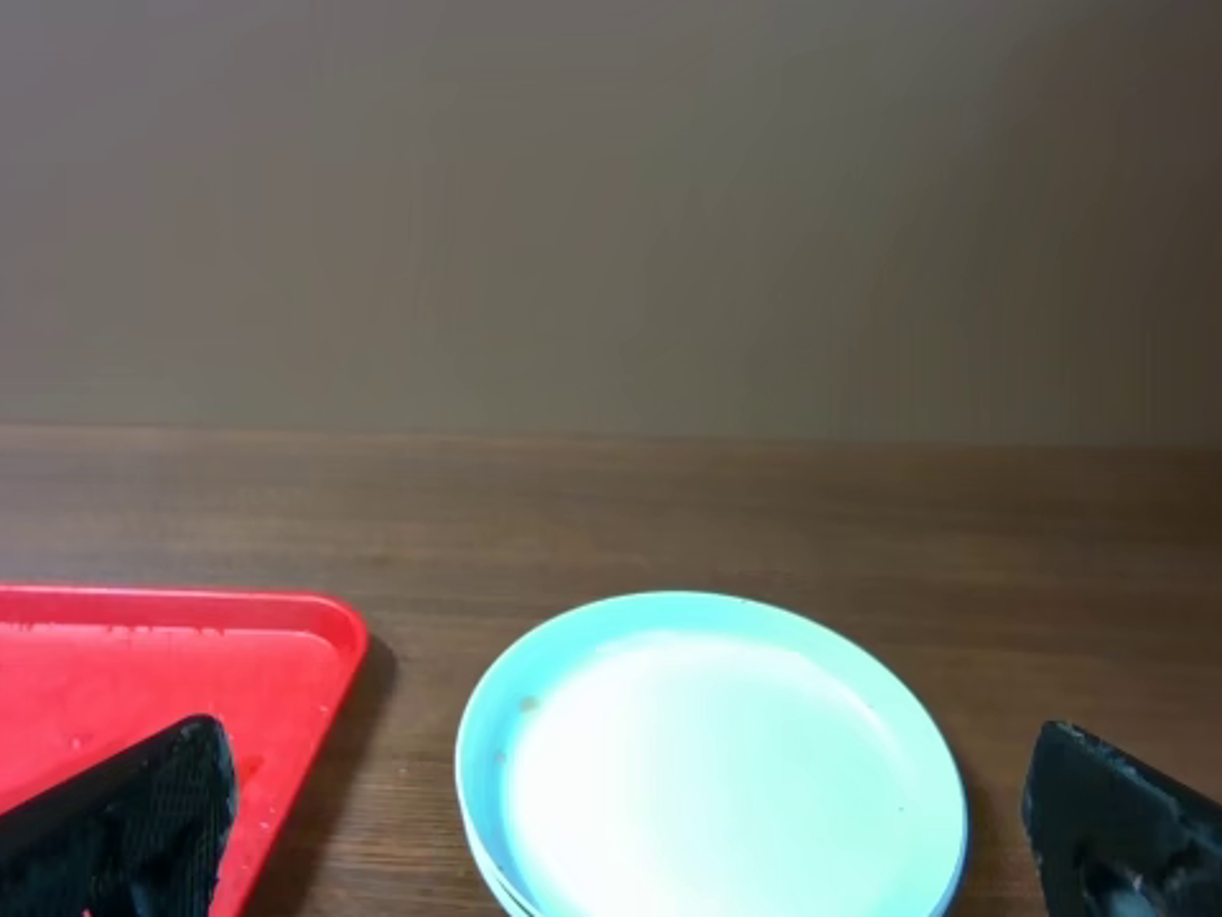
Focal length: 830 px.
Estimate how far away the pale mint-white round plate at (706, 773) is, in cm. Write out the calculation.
Physical size ≈ 18.8 cm
Edge pixels: (456, 753), (950, 753)
Size in the image = 950 − 456 = 494 px
Distance = focal length × physical size / size in the image = 830 × 18.8 / 494 = 31.6 cm
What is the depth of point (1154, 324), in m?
0.589
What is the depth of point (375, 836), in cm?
30.4
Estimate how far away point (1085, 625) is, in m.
0.426
